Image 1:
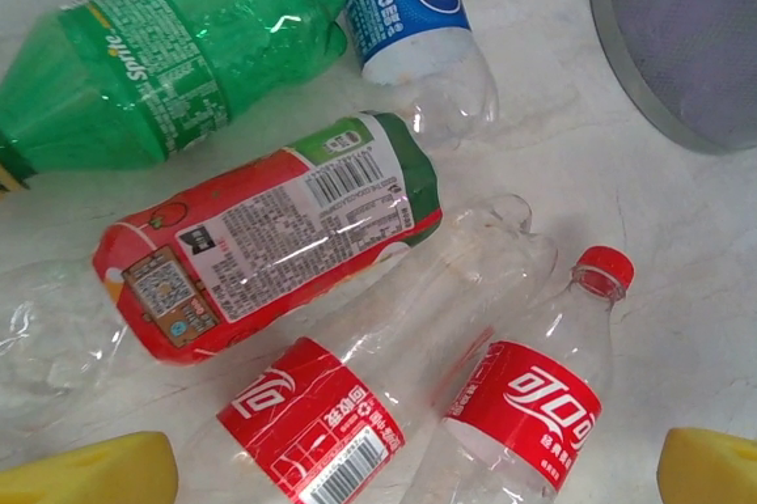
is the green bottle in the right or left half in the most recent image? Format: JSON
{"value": "left"}
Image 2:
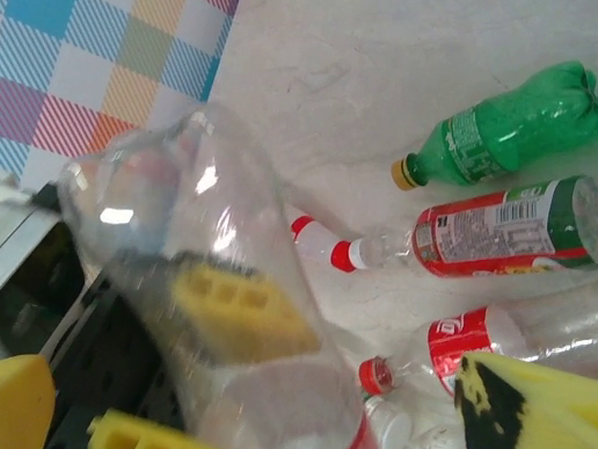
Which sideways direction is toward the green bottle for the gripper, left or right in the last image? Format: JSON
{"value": "right"}
